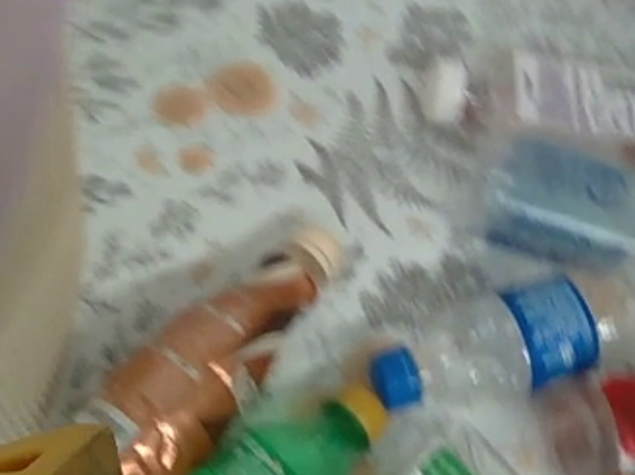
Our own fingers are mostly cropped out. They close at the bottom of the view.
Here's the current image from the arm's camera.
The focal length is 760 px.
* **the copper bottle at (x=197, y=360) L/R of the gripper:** Left
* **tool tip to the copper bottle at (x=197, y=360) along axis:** 20.0 cm
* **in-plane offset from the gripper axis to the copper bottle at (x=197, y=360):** Left 8.2 cm, down 14.7 cm
